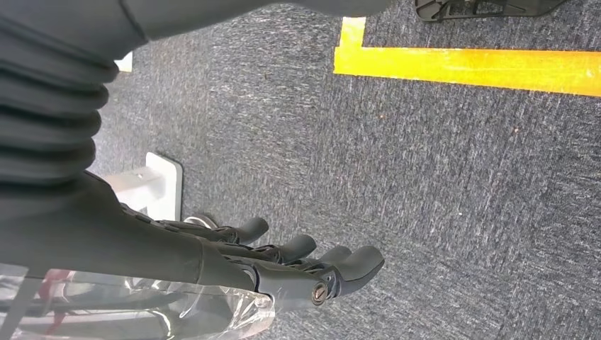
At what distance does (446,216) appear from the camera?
2.076ft

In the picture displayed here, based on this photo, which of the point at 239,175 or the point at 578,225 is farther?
the point at 239,175

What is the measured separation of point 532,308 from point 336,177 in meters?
0.473

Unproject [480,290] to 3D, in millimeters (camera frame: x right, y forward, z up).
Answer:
(363, 609, -236)

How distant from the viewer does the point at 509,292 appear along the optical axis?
57.8 cm

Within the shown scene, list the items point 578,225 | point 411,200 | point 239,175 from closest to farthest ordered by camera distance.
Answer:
point 578,225
point 411,200
point 239,175

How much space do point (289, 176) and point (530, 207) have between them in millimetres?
565

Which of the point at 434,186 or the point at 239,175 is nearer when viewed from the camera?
the point at 434,186

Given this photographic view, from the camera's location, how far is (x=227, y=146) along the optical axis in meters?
1.042

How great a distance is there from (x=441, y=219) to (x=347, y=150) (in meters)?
0.266

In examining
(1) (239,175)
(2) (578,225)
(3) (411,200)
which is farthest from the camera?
(1) (239,175)

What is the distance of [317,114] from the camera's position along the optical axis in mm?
802

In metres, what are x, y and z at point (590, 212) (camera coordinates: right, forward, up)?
(0.475, 0.495, -0.064)

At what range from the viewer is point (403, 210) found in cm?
68.8

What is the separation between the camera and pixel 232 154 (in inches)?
40.66

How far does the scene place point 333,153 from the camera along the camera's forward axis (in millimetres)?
785

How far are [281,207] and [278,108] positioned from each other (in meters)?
0.296

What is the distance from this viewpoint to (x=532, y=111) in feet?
1.724

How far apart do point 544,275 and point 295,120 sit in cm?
63.6

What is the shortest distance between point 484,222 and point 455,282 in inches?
5.67

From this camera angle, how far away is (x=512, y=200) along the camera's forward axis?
1.832 feet

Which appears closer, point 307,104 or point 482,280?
point 482,280

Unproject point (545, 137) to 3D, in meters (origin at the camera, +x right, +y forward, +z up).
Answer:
(0.422, 0.519, 0.062)
